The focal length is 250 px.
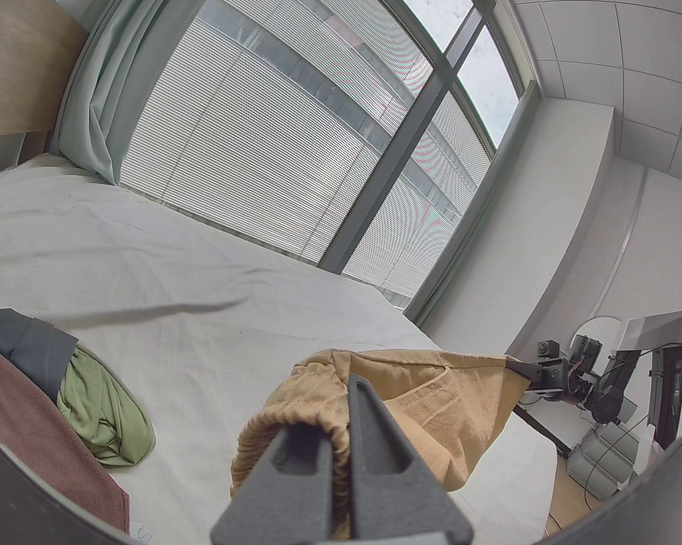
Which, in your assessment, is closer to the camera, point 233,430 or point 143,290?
point 233,430

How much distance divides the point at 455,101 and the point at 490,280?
1.45 m

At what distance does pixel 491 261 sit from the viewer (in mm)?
1948

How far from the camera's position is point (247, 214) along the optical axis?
1193 mm

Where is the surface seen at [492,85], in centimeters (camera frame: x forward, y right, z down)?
(161.9, 134.6, -159.4)

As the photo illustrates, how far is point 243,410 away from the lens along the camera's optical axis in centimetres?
35.9

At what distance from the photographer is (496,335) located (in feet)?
5.85

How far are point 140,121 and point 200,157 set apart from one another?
11.79 inches

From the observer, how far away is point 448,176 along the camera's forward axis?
177.3 centimetres

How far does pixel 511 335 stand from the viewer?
1.72m

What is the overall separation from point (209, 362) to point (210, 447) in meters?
0.16

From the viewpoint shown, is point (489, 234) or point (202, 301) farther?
point (489, 234)

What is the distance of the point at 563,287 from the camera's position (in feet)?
6.34

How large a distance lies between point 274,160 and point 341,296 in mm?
747

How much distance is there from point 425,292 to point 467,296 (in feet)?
1.20

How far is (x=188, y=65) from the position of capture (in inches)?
27.67

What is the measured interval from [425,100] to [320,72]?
77.1cm

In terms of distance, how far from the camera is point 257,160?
109.1 cm

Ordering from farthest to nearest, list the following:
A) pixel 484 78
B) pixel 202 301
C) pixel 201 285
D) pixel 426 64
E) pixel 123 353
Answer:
pixel 484 78 > pixel 426 64 > pixel 201 285 > pixel 202 301 > pixel 123 353

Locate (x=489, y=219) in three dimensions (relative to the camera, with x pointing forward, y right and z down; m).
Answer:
(2.031, 1.340, -0.458)

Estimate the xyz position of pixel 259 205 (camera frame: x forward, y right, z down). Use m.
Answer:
(1.204, -0.414, -0.339)

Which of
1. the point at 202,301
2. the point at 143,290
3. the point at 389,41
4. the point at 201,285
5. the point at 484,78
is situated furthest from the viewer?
the point at 484,78

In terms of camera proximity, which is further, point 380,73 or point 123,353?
point 380,73
